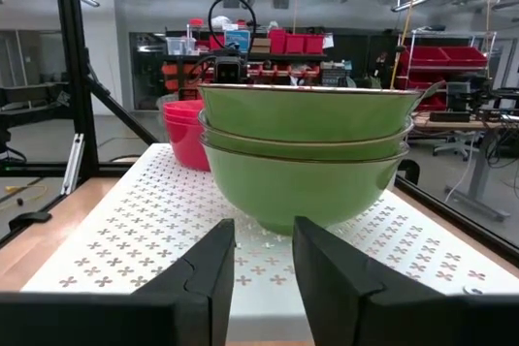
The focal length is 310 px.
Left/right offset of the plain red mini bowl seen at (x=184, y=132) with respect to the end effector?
left by 5.5 centimeters
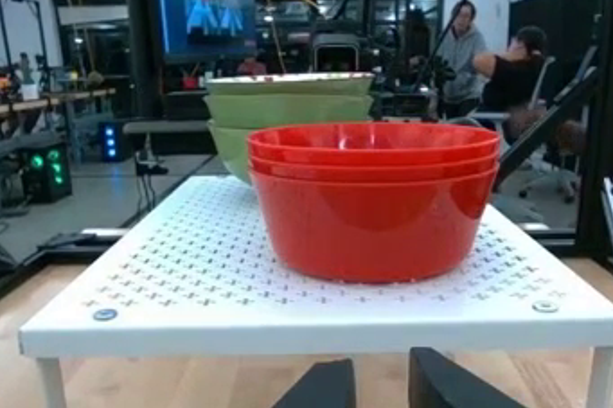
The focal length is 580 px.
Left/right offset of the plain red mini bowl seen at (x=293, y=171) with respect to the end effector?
left by 2.2 centimeters
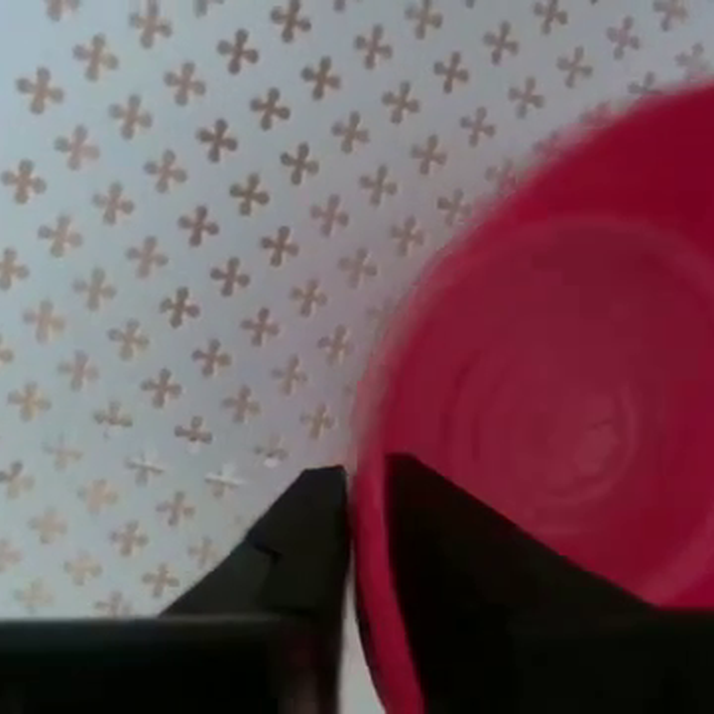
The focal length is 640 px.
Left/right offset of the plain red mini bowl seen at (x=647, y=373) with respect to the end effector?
right by 6.2 centimeters
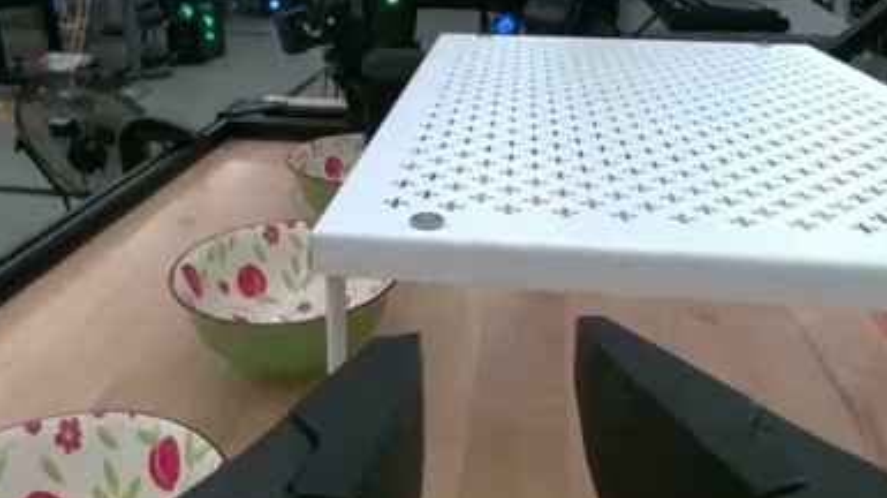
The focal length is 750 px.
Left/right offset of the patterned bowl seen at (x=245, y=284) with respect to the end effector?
left by 11.4 centimeters
